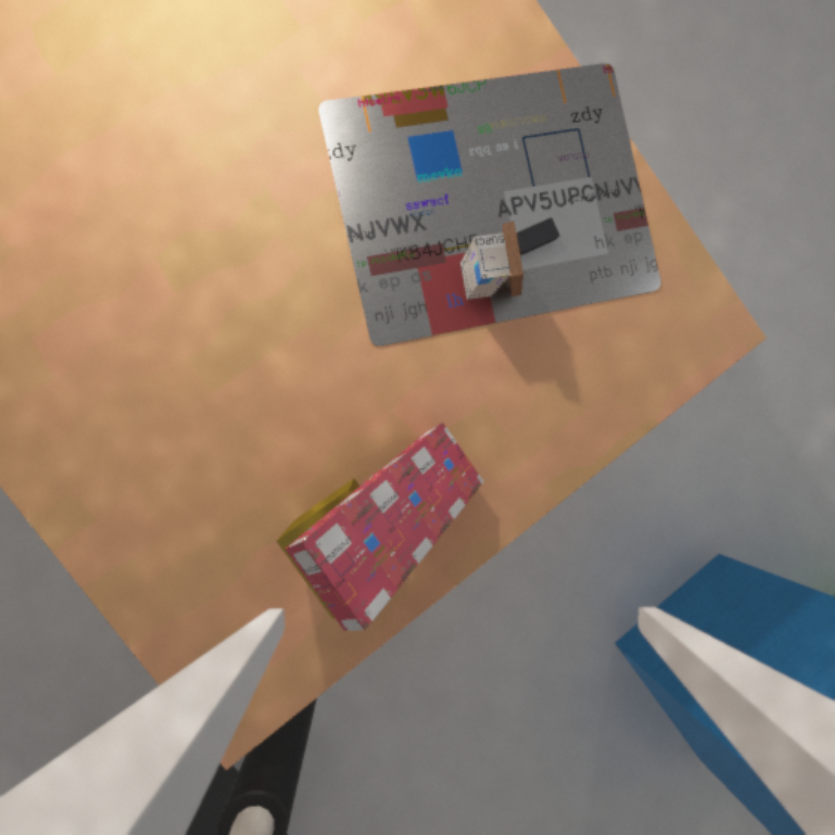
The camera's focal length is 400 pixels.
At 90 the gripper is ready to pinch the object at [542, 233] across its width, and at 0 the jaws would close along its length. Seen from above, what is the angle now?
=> 26°
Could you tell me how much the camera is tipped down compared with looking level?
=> 84°
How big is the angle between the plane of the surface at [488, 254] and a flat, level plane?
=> 0°
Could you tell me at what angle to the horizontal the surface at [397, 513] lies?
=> 41°
